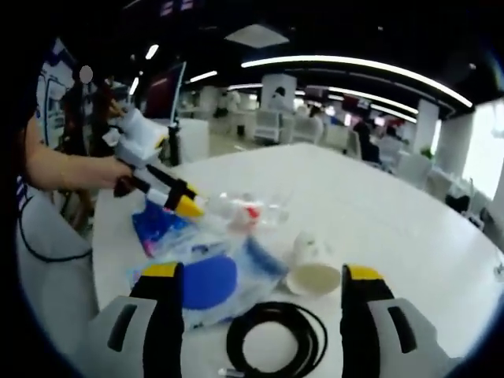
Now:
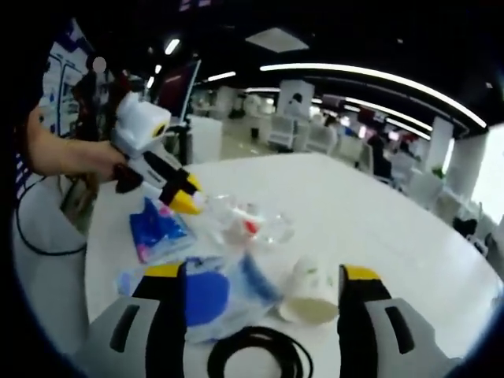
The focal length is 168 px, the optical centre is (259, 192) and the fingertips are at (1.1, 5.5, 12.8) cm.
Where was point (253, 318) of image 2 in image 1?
[264, 293]
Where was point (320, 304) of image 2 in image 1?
[323, 270]
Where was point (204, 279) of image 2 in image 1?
[211, 264]
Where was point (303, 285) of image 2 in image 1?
[304, 254]
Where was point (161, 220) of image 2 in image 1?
[165, 215]
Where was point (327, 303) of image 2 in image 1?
[330, 269]
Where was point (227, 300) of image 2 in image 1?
[236, 280]
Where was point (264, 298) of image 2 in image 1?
[271, 273]
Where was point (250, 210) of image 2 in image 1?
[247, 198]
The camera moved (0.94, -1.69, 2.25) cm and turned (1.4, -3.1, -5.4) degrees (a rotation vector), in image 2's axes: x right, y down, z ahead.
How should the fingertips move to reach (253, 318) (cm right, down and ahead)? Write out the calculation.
Match in image 1: (264, 293)
Lens distortion: too large to triangulate
Depth by eye ≈ 15.0 cm
Right of the camera ≈ -0.7 cm
Down from the camera ≈ 14.3 cm
From the fingertips = (right, down, depth) - fingertips = (-0.7, 14.3, 15.0) - (1.1, 5.5, 12.8) = (-1.8, 8.8, 2.2) cm
Between the fingers? no
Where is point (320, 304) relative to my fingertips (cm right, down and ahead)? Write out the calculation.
Match in image 1: (323, 270)
Lens distortion: too large to triangulate
Depth by eye ≈ 13.9 cm
Right of the camera ≈ 6.4 cm
Down from the camera ≈ 11.8 cm
From the fingertips = (right, down, depth) - fingertips = (6.4, 11.8, 13.9) - (1.1, 5.5, 12.8) = (5.3, 6.3, 1.1) cm
Between the fingers? no
